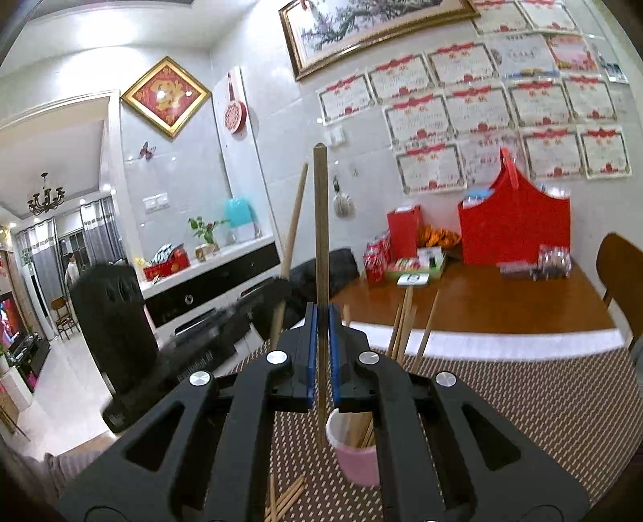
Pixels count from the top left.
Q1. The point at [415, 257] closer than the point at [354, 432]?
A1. no

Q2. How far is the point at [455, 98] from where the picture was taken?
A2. 0.724 m

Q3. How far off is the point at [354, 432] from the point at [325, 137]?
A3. 1.167 m

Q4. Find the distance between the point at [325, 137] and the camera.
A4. 1.120 m

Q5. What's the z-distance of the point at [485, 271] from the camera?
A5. 0.660 m

